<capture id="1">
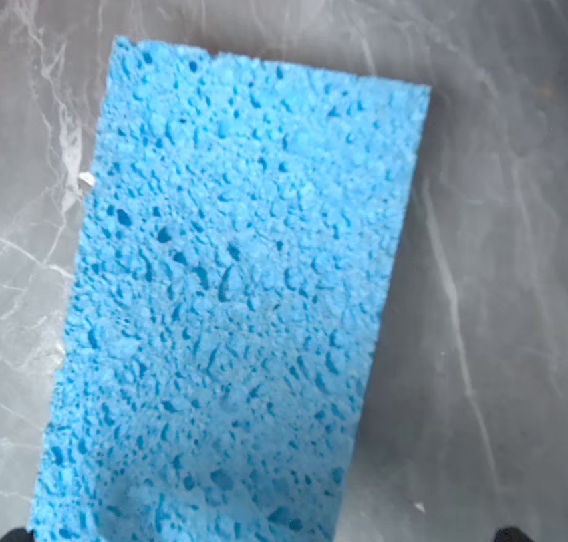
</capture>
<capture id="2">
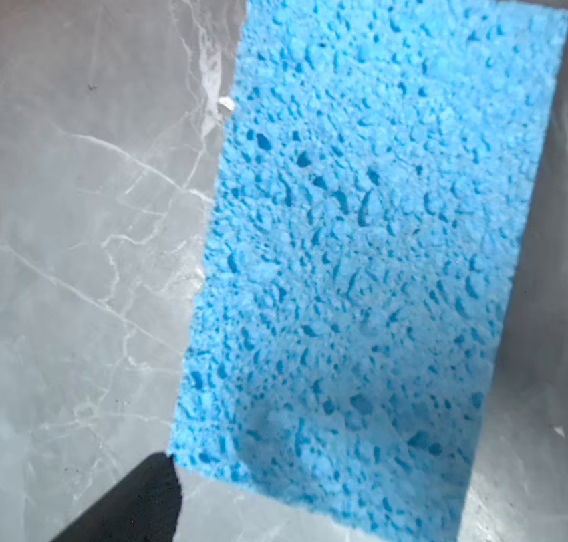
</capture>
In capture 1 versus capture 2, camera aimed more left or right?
right
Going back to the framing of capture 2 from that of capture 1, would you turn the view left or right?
left
